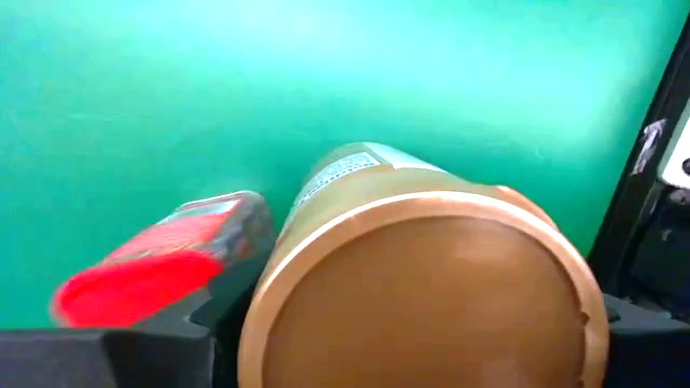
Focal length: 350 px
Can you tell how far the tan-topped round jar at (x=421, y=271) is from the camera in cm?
~5.9 cm

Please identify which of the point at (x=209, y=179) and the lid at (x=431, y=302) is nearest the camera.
The lid at (x=431, y=302)

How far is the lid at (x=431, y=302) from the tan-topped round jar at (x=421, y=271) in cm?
~0.6 cm

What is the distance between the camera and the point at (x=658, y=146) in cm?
~16.8 cm

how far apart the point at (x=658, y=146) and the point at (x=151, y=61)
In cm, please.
~24.3 cm

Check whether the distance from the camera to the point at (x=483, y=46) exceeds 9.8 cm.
Yes

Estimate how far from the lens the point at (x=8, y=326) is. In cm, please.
~18.1 cm

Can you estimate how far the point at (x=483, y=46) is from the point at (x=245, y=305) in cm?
~15.7 cm

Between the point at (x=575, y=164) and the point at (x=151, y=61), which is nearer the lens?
The point at (x=151, y=61)

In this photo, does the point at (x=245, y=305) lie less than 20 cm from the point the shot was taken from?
Yes

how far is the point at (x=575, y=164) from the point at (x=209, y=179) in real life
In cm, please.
~18.8 cm

